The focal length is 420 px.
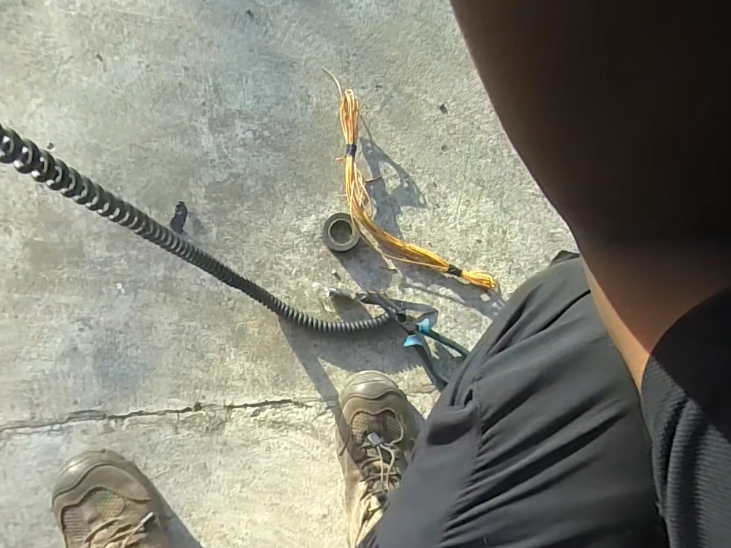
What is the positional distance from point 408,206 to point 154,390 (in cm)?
45.0

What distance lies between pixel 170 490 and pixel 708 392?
604mm

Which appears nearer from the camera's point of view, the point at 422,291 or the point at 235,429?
the point at 235,429

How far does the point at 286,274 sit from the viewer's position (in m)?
0.61

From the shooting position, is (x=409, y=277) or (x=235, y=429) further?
(x=409, y=277)

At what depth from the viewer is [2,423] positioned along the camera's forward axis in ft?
1.76

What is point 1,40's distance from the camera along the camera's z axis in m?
0.61

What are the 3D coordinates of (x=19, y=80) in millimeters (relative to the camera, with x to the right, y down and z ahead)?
(-510, -286, 600)

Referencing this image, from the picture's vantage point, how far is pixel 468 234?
0.66m

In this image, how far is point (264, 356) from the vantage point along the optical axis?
1.946ft

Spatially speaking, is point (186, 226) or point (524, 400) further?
point (186, 226)

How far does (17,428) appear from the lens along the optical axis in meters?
0.54

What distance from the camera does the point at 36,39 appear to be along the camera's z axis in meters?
0.61

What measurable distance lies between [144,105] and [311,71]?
0.26m

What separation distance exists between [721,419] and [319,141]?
1.971 ft

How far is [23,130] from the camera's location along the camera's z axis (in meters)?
0.59

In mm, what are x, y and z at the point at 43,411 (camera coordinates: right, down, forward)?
(-430, 184, 545)

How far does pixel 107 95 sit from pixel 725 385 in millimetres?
750

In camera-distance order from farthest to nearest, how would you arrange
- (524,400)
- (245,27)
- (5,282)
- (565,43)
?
(245,27), (5,282), (524,400), (565,43)

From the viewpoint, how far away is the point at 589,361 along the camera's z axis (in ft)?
0.69

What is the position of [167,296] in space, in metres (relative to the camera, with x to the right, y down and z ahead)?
(-0.281, 0.031, 0.584)

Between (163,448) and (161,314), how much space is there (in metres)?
0.18

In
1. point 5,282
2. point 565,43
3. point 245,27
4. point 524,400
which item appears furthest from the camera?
point 245,27
